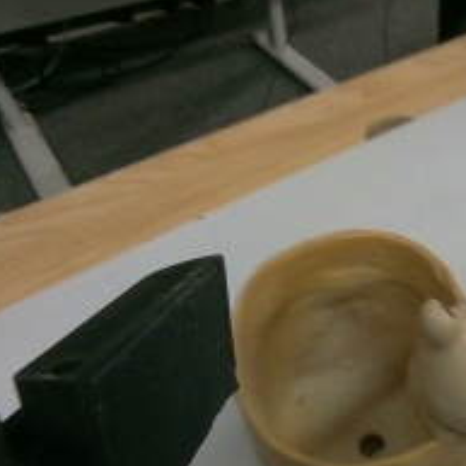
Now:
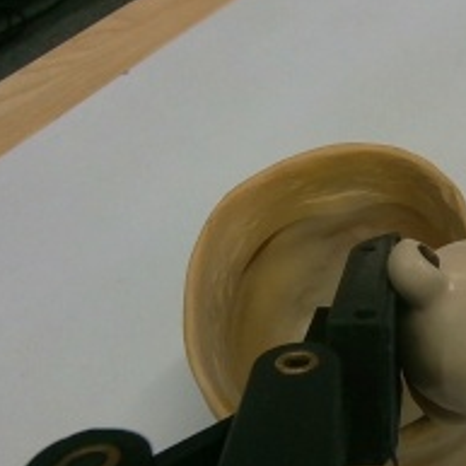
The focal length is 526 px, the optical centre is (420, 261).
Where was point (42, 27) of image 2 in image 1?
[132, 81]
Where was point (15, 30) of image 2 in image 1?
[108, 78]
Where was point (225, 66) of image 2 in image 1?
[300, 235]
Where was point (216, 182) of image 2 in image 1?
hidden
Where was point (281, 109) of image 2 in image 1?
hidden
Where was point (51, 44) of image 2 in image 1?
[135, 97]
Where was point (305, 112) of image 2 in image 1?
hidden
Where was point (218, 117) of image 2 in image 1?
hidden
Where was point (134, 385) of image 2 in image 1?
out of view
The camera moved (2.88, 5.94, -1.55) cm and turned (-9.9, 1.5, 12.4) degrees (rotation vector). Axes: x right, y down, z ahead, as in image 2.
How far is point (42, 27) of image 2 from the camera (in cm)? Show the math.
Match in image 1: (132, 81)
Lens distortion: too large to triangulate
Estimated depth ≈ 148.1 cm
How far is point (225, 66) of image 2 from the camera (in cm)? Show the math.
Match in image 1: (300, 235)
Lens distortion: small
Corrected for the turn = (300, 235) rotated by (9.9, -1.5, -12.4) degrees = (270, 171)
Disparity in y = 171 − 66 = 105 px
Pixels from centre = 171 − 261 = -90 px
Depth = (focal length × move down − pixels from centre × move ahead) / disparity = (526 × 5.94 − (-90) × (-1.55)) / 105 = (3124.44 − 139.5) / 105 = 2984.94 / 105 = 28.4 cm
